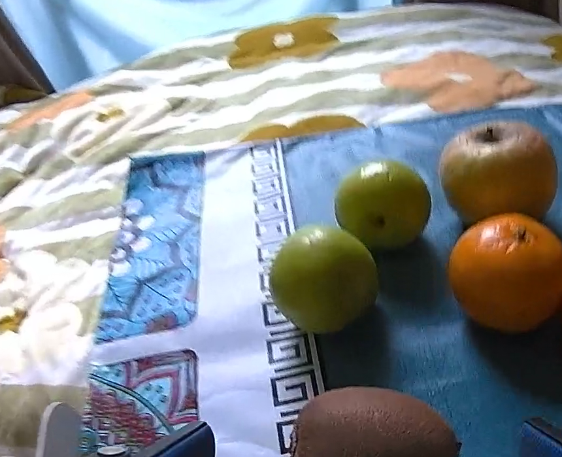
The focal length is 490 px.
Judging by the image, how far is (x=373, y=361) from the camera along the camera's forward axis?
0.23m

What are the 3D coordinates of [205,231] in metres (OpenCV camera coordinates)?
(-0.052, 0.001, 0.336)

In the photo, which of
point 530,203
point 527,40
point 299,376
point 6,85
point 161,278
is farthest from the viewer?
point 6,85

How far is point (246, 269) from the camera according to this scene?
0.983 feet

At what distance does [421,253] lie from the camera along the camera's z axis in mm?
282

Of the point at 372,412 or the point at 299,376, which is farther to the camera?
the point at 299,376

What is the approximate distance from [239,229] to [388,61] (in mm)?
790

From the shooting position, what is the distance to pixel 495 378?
20.7 cm

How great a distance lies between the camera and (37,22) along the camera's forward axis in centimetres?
141.1

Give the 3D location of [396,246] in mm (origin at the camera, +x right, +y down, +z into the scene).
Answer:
(66, 10, 274)

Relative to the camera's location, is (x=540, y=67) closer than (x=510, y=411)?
No

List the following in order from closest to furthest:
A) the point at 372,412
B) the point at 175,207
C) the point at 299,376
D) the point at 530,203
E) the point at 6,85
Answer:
the point at 372,412 < the point at 299,376 < the point at 530,203 < the point at 175,207 < the point at 6,85

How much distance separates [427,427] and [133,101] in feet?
3.41

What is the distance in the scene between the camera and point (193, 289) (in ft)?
0.96

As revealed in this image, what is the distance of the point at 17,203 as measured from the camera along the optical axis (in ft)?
2.87

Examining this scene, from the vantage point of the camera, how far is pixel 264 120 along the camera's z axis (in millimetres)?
870

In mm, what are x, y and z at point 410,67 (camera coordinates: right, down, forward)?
(250, -338, 944)

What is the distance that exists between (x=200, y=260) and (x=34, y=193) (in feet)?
2.39

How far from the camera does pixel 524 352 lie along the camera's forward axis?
0.21 m

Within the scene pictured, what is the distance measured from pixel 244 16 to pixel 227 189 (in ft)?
4.44

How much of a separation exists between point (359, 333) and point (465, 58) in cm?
89.8

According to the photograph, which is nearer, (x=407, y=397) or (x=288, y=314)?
(x=407, y=397)

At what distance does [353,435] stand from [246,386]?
0.263 feet
